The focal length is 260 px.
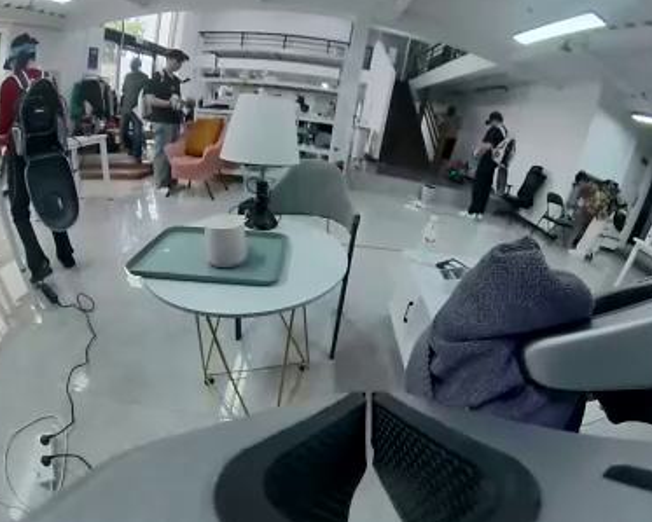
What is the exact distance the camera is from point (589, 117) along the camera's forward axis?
8.511 feet

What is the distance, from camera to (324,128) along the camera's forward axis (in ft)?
11.758

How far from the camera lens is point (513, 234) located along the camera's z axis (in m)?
3.364

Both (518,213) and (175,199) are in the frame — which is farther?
(518,213)

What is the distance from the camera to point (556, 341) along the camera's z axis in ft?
0.276

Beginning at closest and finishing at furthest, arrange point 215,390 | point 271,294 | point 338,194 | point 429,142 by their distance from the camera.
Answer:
point 271,294 < point 215,390 < point 338,194 < point 429,142

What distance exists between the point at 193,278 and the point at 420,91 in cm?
630.6

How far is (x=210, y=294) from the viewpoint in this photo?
0.482 meters

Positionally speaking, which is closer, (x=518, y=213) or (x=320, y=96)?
(x=320, y=96)

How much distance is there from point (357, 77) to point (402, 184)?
1.833 metres

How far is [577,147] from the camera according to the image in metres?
2.890

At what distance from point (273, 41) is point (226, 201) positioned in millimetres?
2736

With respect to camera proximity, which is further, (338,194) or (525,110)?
(525,110)

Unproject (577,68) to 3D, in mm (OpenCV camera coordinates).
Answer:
(3538, -2897, 2308)

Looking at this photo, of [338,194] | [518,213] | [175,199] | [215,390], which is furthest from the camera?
[518,213]

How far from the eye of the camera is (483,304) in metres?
0.108

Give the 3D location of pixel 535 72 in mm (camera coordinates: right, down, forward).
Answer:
(3359, -3224, 3022)

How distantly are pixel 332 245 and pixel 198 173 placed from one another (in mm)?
2651

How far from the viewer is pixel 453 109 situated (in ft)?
16.269

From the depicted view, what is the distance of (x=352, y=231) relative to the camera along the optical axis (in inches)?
43.86

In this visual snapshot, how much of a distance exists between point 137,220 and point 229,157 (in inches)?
90.91

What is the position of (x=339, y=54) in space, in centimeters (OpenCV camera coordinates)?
(11.8, -300.8, 331.0)

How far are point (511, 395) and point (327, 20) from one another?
16.093ft
